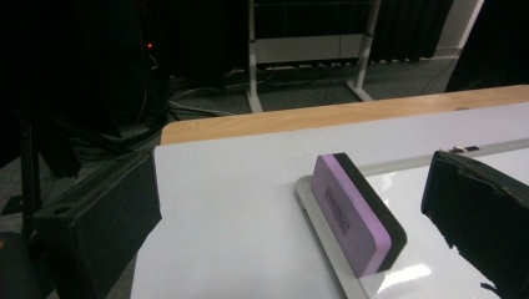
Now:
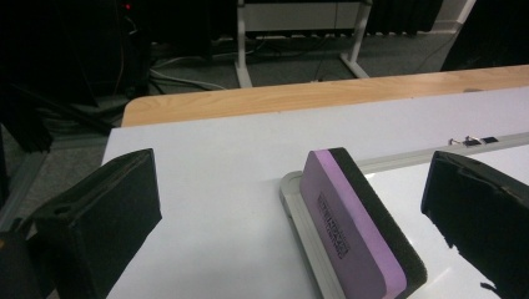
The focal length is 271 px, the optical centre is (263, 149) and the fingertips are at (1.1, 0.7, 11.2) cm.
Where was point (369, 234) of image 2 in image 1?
[363, 210]
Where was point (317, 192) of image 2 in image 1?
[324, 187]
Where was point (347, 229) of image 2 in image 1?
[347, 210]
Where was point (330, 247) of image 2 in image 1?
[336, 229]
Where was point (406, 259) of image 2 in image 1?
[390, 227]
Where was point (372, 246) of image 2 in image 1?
[365, 217]
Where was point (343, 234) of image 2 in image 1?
[345, 215]
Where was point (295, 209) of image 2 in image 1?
[308, 204]
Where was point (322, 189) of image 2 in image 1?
[328, 184]
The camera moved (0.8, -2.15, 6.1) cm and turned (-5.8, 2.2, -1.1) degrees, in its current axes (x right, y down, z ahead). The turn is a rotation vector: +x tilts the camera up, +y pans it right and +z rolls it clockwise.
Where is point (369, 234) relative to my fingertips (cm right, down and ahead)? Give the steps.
In image 1: (363, 210)
Lens distortion: small
With the camera's turn undone = (363, 210) rotated by (5.8, -2.2, 1.1) degrees = (349, 183)
Parallax in y = 183 - 234 = -51 px
Pixels from centre = 183 - 149 = 34 px
Depth = (focal length × move down - pixels from centre × move ahead) / parallax = (271 × (-2.15) - 34 × 6.1) / (-51) = (-582.65 - 207.4) / (-51) = -790.05 / (-51) = 15.5 cm
Right of the camera = (x - centre x) × depth / focal length = (369 - 263) × 15.5 / 271 = 6.1 cm
Down from the camera = (y - centre y) × depth / focal length = (234 - 149) × 15.5 / 271 = 4.9 cm
From the fingertips = (right, down, depth) - fingertips = (6.1, 4.9, 15.5) - (1.1, 0.7, 11.2) = (5.0, 4.2, 4.3) cm
Would closing now pinch that exact spot? no
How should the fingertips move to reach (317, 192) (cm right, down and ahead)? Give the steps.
In image 1: (324, 187)
Lens distortion: small
With the camera's turn undone = (324, 187) rotated by (5.8, -2.2, 1.1) degrees = (312, 160)
Parallax in y = 160 - 192 = -32 px
Pixels from centre = 160 - 149 = 11 px
Depth = (focal length × move down - pixels from centre × move ahead) / parallax = (271 × (-2.15) - 11 × 6.1) / (-32) = (-582.65 - 67.1) / (-32) = -649.75 / (-32) = 20.3 cm
Right of the camera = (x - centre x) × depth / focal length = (317 - 263) × 20.3 / 271 = 4.0 cm
Down from the camera = (y - centre y) × depth / focal length = (192 - 149) × 20.3 / 271 = 3.2 cm
From the fingertips = (right, down, depth) - fingertips = (4.0, 3.2, 20.3) - (1.1, 0.7, 11.2) = (2.9, 2.5, 9.1) cm
Would closing now pinch that exact spot? no
